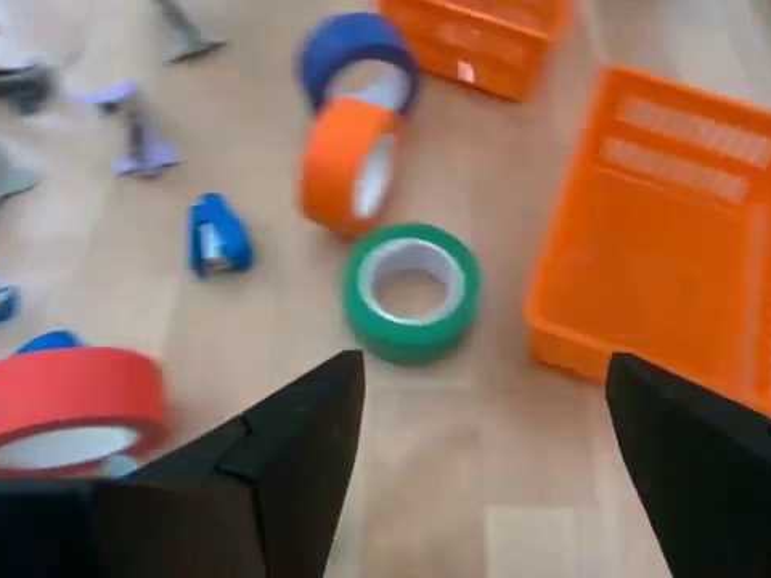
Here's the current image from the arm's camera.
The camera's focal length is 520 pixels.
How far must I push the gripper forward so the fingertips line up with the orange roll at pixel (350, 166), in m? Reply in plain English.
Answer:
The forward offset of the orange roll at pixel (350, 166) from the gripper's fingertips along the tool axis is 0.126 metres.
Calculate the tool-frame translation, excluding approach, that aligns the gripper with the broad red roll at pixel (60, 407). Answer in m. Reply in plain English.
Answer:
To line the gripper up with the broad red roll at pixel (60, 407) in its own frame, it should move 0.130 metres left and 0.036 metres down.
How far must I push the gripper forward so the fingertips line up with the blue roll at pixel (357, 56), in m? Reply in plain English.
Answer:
The forward offset of the blue roll at pixel (357, 56) from the gripper's fingertips along the tool axis is 0.177 metres.
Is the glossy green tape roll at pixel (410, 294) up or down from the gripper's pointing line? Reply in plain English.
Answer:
To aim directly at the glossy green tape roll at pixel (410, 294), the end effector must shift, in its own frame, down.
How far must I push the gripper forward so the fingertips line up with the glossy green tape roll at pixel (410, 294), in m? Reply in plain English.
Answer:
The forward offset of the glossy green tape roll at pixel (410, 294) from the gripper's fingertips along the tool axis is 0.139 metres.
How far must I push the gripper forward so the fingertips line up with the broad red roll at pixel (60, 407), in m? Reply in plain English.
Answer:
The forward offset of the broad red roll at pixel (60, 407) from the gripper's fingertips along the tool axis is 0.042 metres.
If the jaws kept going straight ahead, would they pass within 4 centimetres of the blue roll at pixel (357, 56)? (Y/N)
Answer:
N
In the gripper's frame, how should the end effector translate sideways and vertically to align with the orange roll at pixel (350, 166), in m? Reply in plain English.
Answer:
To line the gripper up with the orange roll at pixel (350, 166) in its own frame, it should move 0.049 metres left and 0.026 metres up.
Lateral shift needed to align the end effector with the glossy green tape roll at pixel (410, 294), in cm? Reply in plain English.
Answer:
The lateral shift required before the jaws line up with the glossy green tape roll at pixel (410, 294) is 2.7 centimetres left.
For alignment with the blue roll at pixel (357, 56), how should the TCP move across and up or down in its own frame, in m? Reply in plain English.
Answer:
Aligning the claw with the blue roll at pixel (357, 56) in gripper coordinates takes 0.052 metres left and 0.071 metres up.
